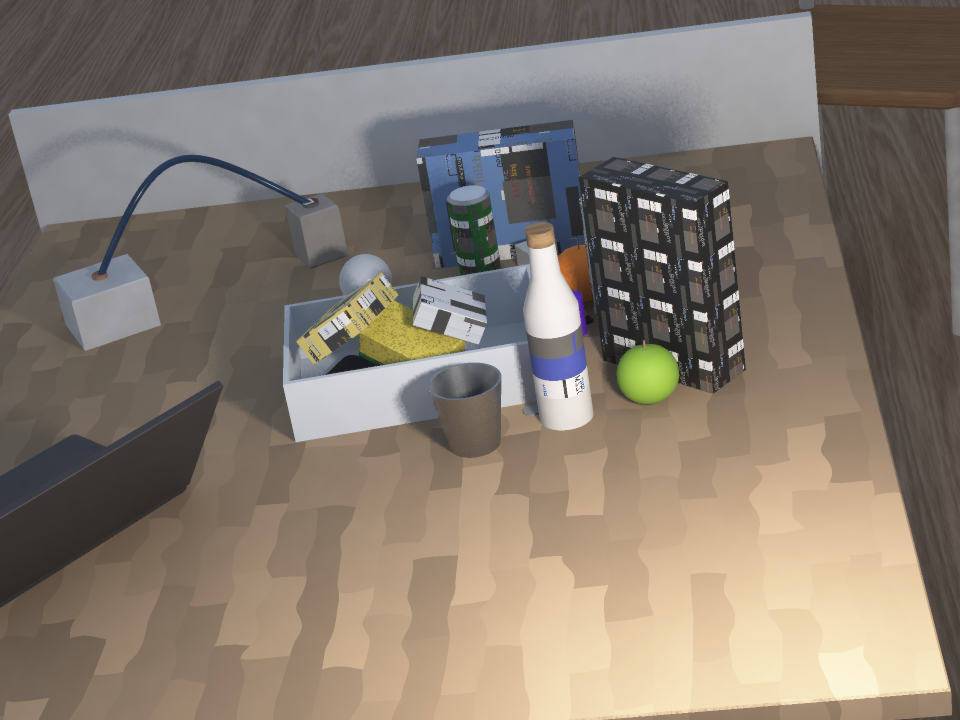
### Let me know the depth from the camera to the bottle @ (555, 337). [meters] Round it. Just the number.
2.1

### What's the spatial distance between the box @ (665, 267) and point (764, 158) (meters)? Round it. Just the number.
0.6

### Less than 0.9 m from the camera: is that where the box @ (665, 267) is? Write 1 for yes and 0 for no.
0

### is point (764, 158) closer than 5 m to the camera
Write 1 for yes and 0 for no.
1

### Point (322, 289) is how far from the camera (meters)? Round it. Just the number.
2.5

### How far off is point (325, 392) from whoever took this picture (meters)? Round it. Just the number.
2.2

